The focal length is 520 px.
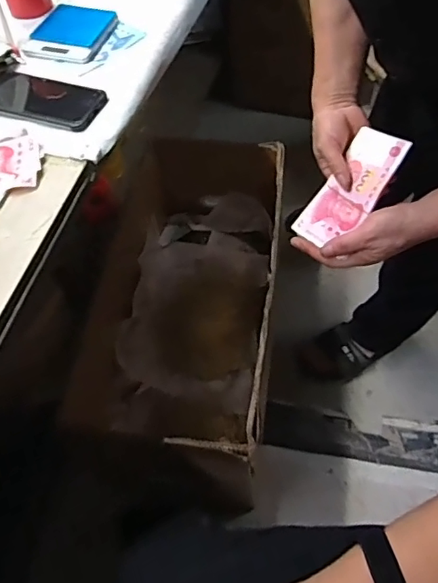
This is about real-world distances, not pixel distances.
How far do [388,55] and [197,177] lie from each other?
0.65 meters

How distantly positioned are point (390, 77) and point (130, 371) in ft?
2.53

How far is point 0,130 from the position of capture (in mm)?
635

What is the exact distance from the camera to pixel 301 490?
1142 millimetres

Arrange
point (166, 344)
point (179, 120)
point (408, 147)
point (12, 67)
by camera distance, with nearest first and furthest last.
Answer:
point (408, 147), point (12, 67), point (166, 344), point (179, 120)

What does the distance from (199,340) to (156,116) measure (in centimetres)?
63.9

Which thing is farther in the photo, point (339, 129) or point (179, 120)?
point (179, 120)

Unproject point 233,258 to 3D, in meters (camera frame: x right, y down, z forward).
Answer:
(0.033, -0.083, 1.204)

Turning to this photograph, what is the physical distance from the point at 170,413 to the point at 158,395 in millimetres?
53

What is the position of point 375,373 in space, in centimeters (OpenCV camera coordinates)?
(36.4, 18.1, 124.4)

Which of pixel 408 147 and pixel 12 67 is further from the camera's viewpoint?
pixel 12 67

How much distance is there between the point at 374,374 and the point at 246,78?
0.96 m

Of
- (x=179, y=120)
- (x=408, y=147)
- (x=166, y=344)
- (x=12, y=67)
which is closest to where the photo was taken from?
(x=408, y=147)

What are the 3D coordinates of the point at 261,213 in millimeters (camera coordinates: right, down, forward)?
(101, -192, 1220)

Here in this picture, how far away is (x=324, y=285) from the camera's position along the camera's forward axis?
134.4 cm

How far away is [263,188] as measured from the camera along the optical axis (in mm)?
1172

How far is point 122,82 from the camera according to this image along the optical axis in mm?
682

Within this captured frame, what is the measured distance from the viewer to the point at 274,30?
139.1cm

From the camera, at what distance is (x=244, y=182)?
118.4cm

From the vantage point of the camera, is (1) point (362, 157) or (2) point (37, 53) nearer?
(1) point (362, 157)

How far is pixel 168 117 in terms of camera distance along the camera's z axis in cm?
138.6

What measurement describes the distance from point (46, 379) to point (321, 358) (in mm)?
599

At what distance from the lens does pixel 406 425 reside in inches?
47.10
